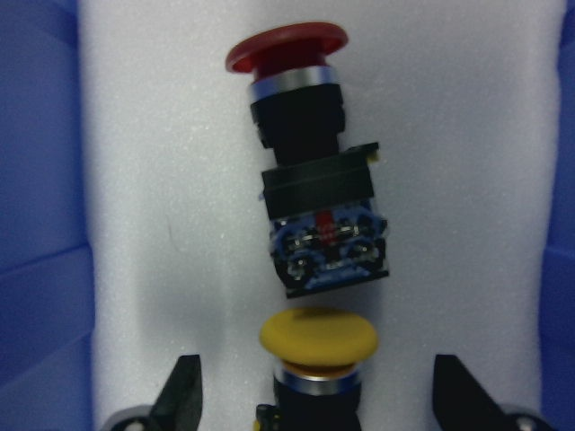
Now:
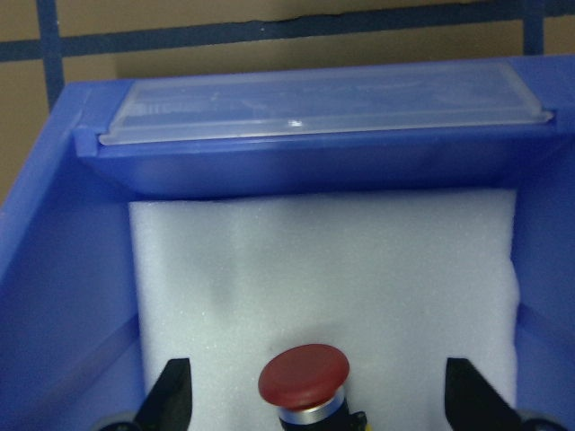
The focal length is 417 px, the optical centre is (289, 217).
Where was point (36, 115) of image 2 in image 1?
out of view
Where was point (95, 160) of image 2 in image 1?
out of view
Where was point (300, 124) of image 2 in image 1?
out of view
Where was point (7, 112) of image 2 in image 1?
out of view
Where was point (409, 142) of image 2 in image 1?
out of view
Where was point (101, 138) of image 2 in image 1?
out of view
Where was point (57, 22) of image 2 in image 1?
out of view
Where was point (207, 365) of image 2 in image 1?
[162, 84]
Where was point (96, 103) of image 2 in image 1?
out of view
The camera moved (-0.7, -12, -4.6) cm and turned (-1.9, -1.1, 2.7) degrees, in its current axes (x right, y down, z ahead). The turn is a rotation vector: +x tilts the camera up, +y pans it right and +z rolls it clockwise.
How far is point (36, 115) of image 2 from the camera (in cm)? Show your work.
In image 1: out of view, so can't triangulate
Estimated depth ≈ 21.3 cm
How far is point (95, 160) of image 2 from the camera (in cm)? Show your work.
In image 1: out of view, so can't triangulate
Estimated depth ≈ 15.0 cm
